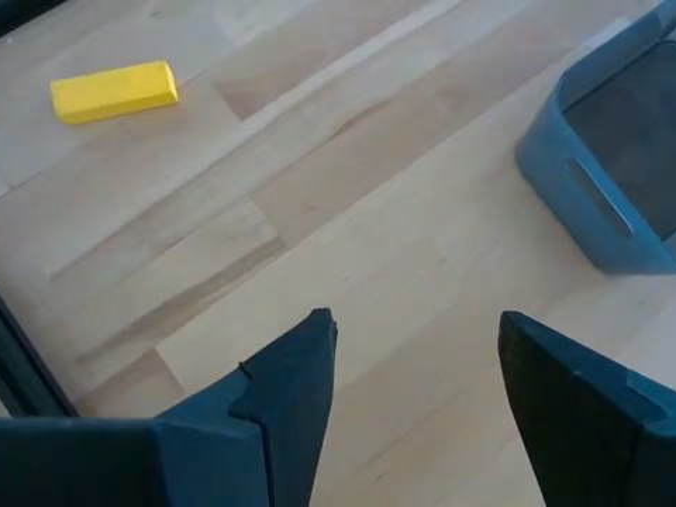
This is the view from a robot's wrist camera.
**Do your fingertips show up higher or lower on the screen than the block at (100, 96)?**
lower

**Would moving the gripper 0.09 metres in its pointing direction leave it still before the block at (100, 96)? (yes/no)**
yes

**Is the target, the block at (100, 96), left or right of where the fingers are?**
left

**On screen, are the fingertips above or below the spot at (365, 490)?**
above

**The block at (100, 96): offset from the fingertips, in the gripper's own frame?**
0.188 metres left, then 0.054 metres up, then 0.217 metres forward

